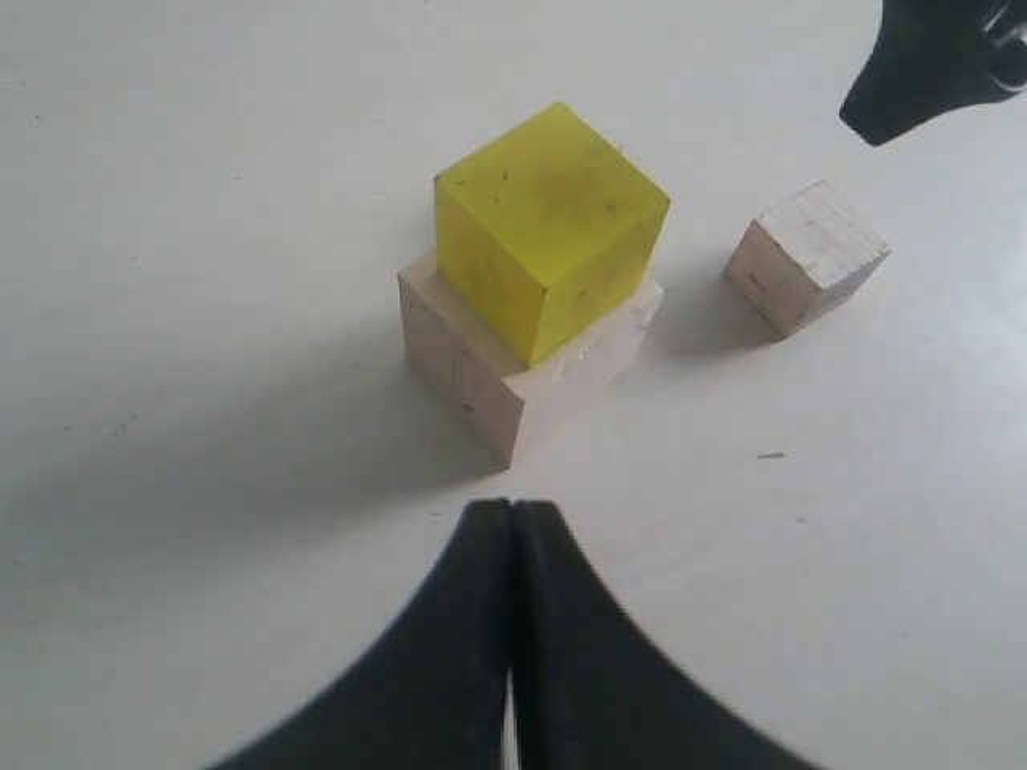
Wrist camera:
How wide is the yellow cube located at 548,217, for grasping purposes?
3.1 inches.
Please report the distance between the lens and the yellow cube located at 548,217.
10.4 inches.
